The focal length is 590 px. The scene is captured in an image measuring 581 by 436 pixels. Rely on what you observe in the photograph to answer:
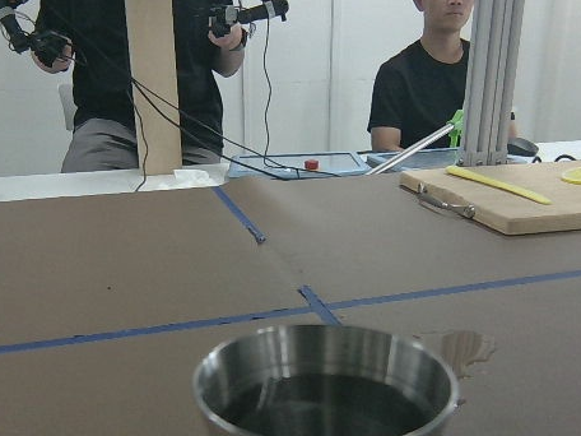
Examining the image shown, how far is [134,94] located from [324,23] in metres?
1.621

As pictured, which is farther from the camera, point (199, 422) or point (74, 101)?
point (74, 101)

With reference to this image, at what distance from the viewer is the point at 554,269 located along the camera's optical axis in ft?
1.628

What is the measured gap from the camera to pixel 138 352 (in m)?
0.360

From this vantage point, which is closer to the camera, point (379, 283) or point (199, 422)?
point (199, 422)

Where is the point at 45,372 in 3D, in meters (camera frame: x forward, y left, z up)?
(0.336, 0.143, -0.090)

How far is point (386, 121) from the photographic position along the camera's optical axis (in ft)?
6.415

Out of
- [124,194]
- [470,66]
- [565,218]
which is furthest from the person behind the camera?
[470,66]

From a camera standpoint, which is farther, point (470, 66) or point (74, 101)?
point (74, 101)

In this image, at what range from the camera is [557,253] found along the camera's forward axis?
53.5 cm

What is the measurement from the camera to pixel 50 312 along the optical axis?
414 millimetres

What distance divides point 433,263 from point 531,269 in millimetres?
79

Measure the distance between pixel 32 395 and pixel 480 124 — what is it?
0.713 meters

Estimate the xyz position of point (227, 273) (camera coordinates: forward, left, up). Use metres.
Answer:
(0.488, 0.052, -0.046)

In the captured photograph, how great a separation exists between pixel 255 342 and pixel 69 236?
431 mm

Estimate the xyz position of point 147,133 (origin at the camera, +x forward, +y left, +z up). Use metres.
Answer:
(1.322, 0.319, 0.188)

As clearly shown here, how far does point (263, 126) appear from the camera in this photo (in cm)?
276.8

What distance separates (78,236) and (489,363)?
1.355ft

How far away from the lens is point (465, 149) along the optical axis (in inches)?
33.96

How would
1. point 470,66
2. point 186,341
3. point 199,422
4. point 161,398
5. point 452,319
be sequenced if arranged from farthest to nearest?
1. point 470,66
2. point 452,319
3. point 186,341
4. point 161,398
5. point 199,422

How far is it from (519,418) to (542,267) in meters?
0.235

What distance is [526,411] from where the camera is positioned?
0.995 ft

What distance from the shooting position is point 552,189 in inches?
27.34
